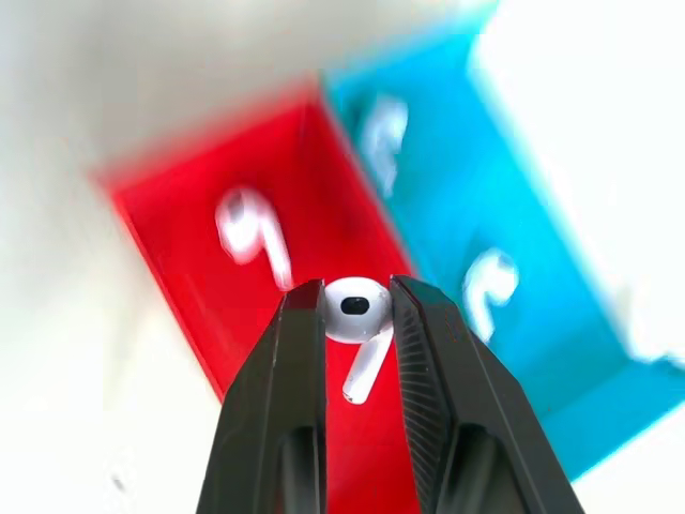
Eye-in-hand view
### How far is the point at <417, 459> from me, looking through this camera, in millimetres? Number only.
74

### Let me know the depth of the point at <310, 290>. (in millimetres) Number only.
90

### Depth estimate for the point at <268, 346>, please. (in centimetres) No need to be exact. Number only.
7

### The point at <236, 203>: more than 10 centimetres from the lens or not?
Yep

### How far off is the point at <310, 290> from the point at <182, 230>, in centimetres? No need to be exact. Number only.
10

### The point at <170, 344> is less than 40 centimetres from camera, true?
Yep

